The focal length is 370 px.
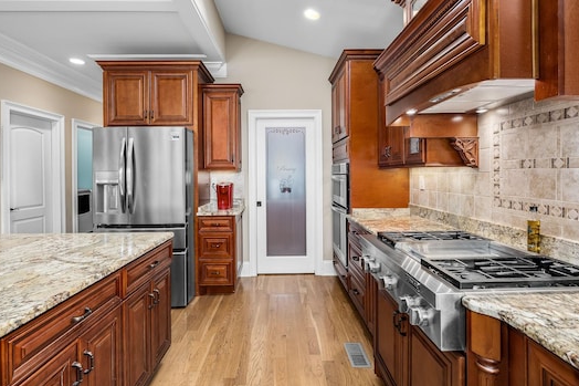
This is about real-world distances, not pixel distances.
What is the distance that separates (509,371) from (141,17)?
347 cm

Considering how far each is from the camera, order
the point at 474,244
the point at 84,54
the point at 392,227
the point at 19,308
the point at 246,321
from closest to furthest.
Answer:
the point at 19,308 → the point at 474,244 → the point at 392,227 → the point at 246,321 → the point at 84,54

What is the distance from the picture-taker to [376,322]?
7.20 ft

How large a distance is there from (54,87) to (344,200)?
3.93 meters

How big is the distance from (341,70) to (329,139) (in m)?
1.06

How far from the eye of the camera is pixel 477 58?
1285mm

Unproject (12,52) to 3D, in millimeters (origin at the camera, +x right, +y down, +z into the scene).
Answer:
(-2867, -1454, 3664)

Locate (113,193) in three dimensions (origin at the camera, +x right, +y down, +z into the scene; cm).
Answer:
(-170, 0, 348)

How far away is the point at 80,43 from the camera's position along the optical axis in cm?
371

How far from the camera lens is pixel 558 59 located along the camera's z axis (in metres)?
1.09

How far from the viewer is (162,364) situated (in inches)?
99.1

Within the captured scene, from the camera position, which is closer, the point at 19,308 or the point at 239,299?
the point at 19,308

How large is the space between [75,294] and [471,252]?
1890 mm

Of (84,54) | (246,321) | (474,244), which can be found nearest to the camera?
(474,244)

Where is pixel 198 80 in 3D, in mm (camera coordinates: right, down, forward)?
(-984, -1216, 3888)

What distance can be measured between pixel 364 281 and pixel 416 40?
5.89 feet

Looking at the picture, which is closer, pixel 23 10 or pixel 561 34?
pixel 561 34

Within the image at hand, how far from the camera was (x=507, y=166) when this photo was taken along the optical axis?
207 cm

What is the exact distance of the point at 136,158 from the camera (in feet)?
11.3

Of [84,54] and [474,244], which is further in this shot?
[84,54]

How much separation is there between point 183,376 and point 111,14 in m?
2.94

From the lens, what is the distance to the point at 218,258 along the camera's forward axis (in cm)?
385

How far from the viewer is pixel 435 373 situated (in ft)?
4.49
